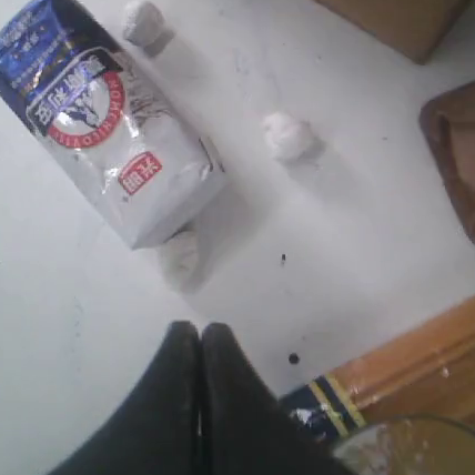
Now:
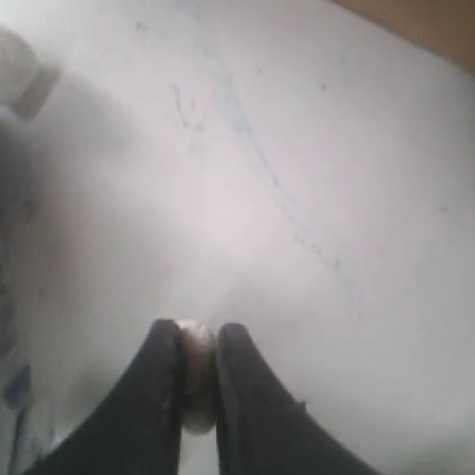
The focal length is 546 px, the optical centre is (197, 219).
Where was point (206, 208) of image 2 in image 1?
[242, 118]
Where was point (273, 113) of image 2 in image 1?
[288, 68]
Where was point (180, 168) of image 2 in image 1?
[231, 93]
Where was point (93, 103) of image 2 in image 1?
[189, 52]
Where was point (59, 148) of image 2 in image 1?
[166, 75]
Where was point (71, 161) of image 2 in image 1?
[171, 83]
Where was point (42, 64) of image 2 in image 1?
[166, 27]
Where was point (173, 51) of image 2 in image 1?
[237, 28]
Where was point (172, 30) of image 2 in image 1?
[238, 17]
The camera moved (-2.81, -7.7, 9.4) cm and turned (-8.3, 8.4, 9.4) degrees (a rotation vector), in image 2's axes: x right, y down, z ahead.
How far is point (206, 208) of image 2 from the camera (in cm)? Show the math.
Same point in image 1: (242, 118)
Lens distortion: small
With the camera's turn undone = (242, 118) rotated by (8.3, -8.4, -9.4) degrees = (138, 34)
Shift in y = 34 − 208 = -174 px
Pixels from centre = 34 − 219 = -185 px
Depth = (focal length × move down − pixels from centre × move ahead) / shift = (546 × (-7.7) − (-185) × 9.4) / (-174) = (-4204.2 − (-1739)) / (-174) = -2465.2 / (-174) = 14.2 cm
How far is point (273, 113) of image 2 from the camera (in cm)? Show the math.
Same point in image 1: (288, 68)
Lens distortion: small
With the camera's turn undone = (288, 68) rotated by (8.3, -8.4, -9.4) degrees = (176, -26)
Shift in y = -26 − 113 = -139 px
Pixels from centre = -26 − 219 = -245 px
Depth = (focal length × move down − pixels from centre × move ahead) / shift = (546 × (-7.7) − (-245) × 9.4) / (-139) = (-4204.2 − (-2303)) / (-139) = -1901.2 / (-139) = 13.7 cm
